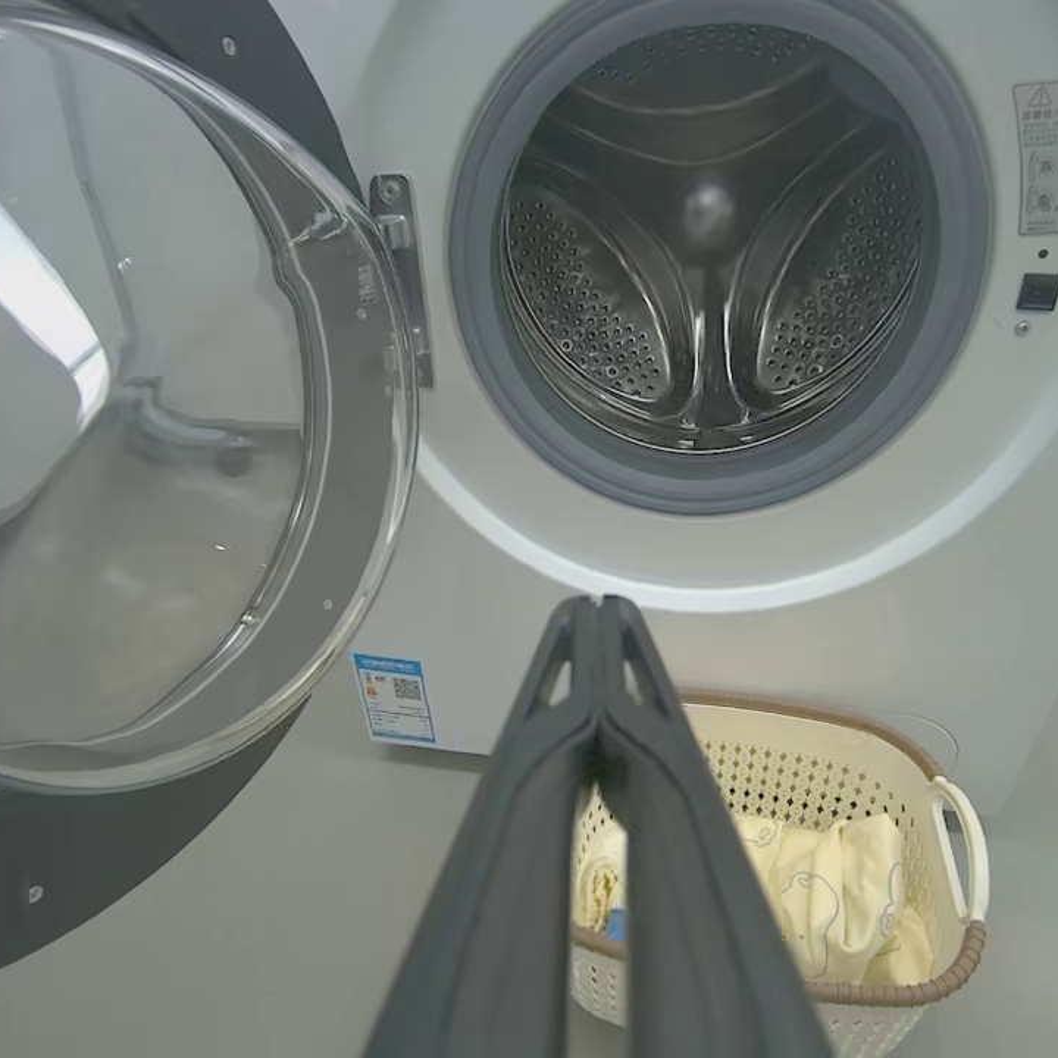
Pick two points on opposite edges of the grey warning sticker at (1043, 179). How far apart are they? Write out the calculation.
Actual size ~ 7.8 cm
Edge pixels: (1039, 83), (1046, 234)
Size in the image = sqrt((1046 - 1039)**2 + (234 - 83)**2) = 151 px
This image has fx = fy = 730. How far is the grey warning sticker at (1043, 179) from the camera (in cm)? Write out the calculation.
Depth = focal length * actual size / size in the image = 730 * 7.8 / 151 = 37.7 cm
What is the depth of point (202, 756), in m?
0.267
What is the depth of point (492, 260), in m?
0.460
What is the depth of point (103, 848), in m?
0.313
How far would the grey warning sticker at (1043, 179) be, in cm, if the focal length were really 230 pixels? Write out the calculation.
Depth = focal length * actual size / size in the image = 230 * 7.8 / 151 = 11.9 cm
